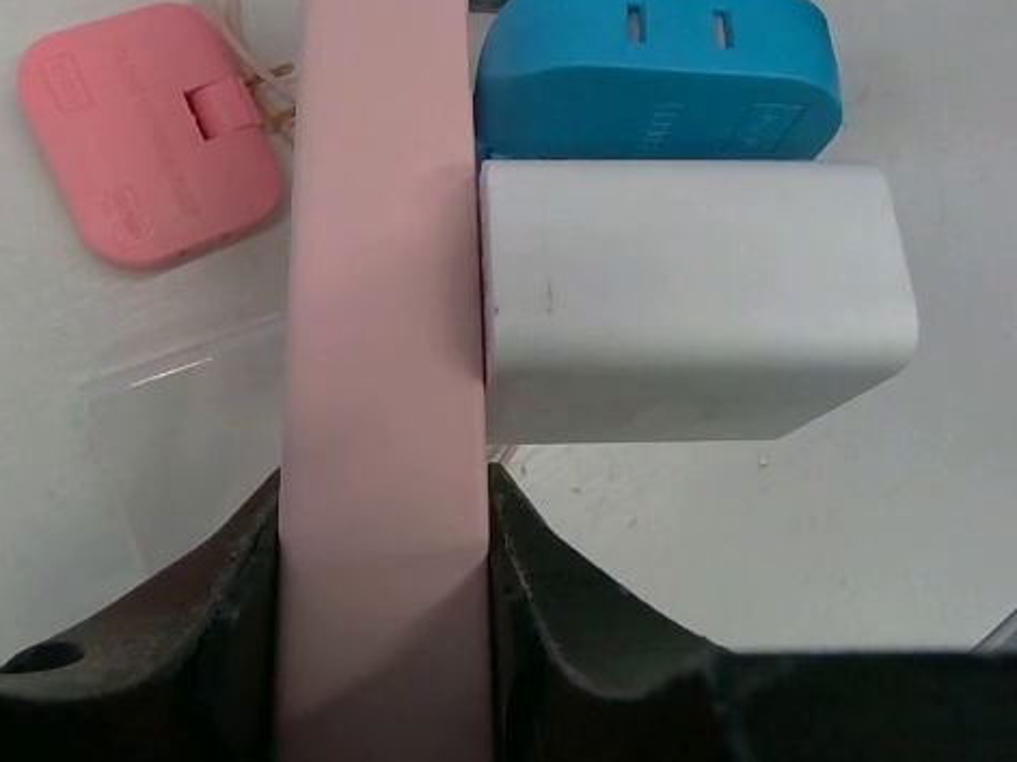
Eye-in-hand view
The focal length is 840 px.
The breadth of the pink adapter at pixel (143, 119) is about 5.5 cm.
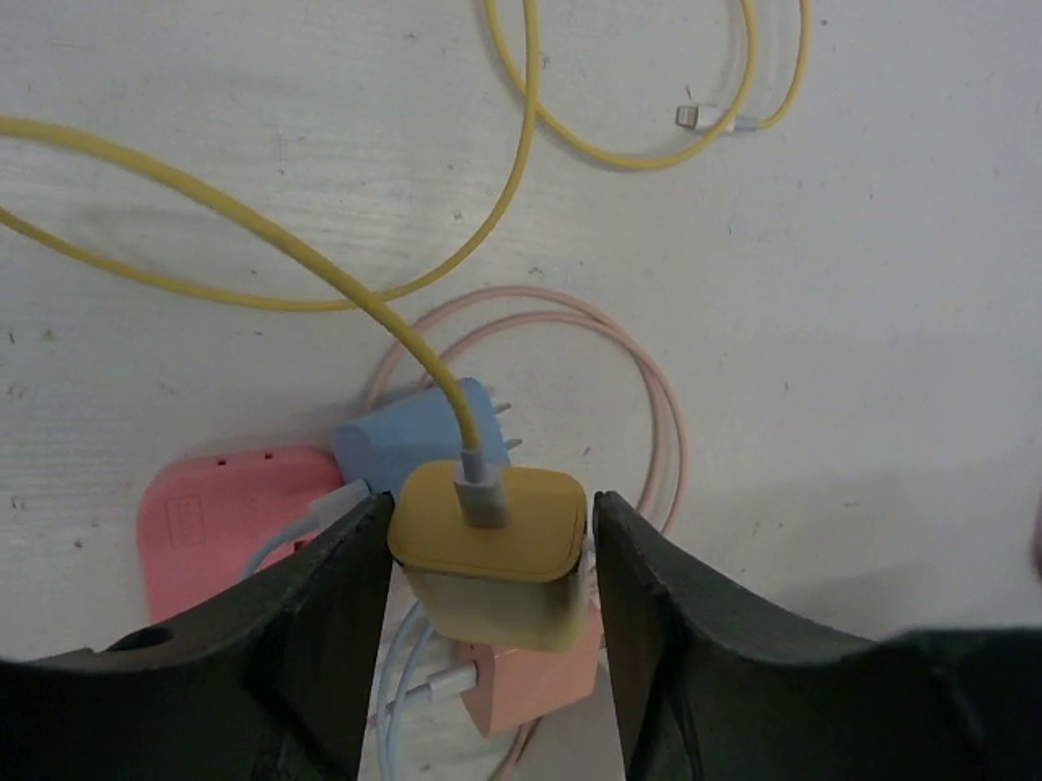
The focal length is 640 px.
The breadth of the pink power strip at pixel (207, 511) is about 3.0 cm.
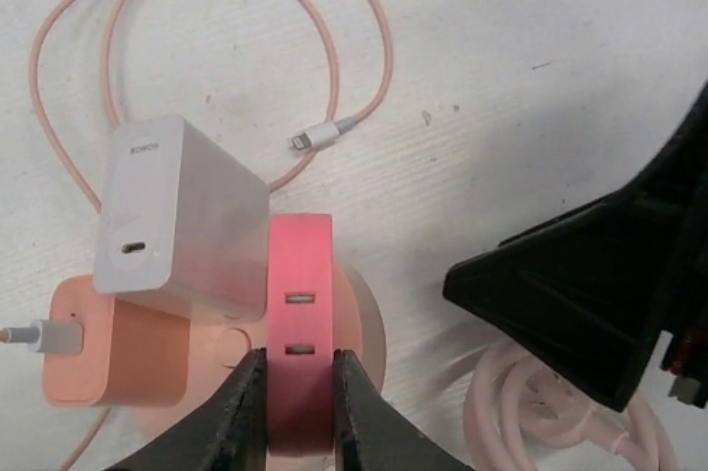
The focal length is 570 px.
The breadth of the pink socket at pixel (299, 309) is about 1.5 cm.
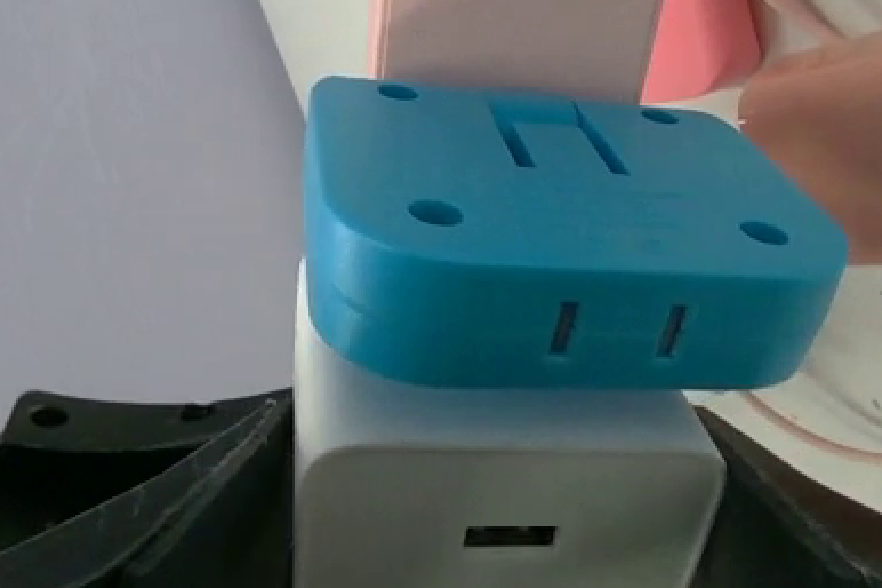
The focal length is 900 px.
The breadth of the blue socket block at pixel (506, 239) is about 6.1 cm.
